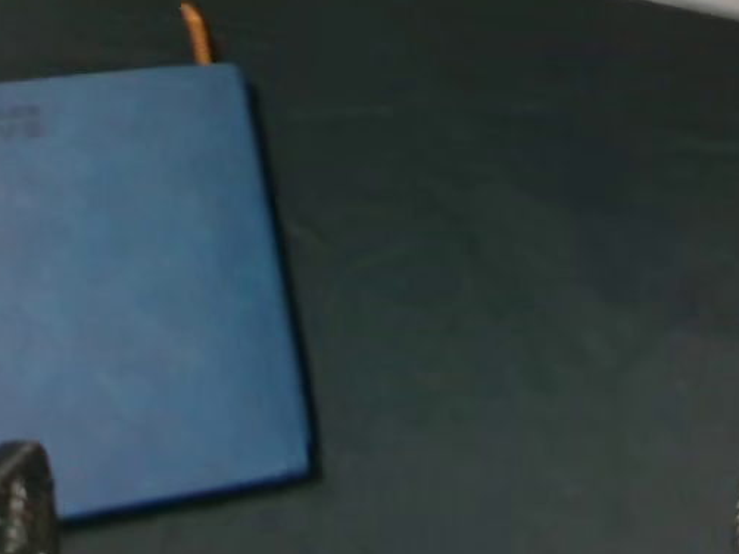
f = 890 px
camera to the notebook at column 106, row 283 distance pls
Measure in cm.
Around 41.8 centimeters.
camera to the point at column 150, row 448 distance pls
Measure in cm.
Around 39.4 centimeters.
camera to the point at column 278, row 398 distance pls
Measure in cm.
Around 40.9 centimeters.
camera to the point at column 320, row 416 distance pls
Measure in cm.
Around 42.7 centimeters.
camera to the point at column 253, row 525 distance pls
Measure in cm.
Around 40.5 centimeters.
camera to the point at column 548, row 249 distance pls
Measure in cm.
Around 47.7 centimeters.
